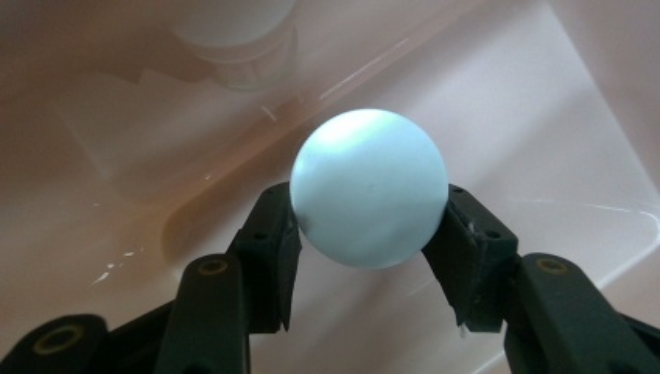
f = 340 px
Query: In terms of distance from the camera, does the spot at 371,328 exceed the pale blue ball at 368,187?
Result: yes
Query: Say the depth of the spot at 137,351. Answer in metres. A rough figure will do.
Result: 0.06
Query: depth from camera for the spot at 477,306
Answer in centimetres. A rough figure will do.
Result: 8
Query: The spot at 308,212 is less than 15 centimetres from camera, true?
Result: yes
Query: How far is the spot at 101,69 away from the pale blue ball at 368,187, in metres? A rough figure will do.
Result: 0.13
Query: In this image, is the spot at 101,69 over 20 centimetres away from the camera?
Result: no
